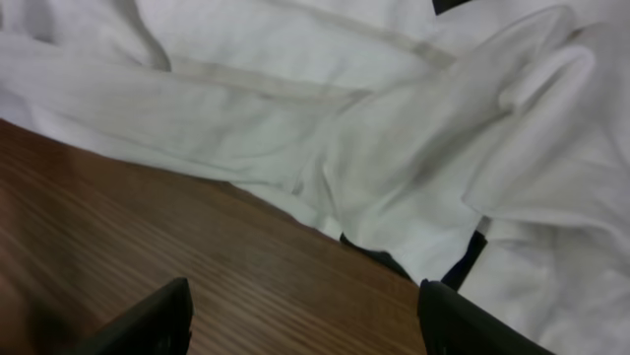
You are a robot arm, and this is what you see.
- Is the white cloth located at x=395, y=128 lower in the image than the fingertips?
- No.
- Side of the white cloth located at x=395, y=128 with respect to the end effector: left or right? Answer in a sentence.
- Horizontally, the white cloth located at x=395, y=128 is offset from the gripper to the right.
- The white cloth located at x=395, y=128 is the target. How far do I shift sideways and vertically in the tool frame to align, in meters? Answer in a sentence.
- Aligning the claw with the white cloth located at x=395, y=128 in the gripper frame takes 0.044 m to the right and 0.024 m up.
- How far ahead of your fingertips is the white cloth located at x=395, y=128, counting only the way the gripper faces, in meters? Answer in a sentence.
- The gripper's remaining advance to be level with the white cloth located at x=395, y=128 is 0.094 m.
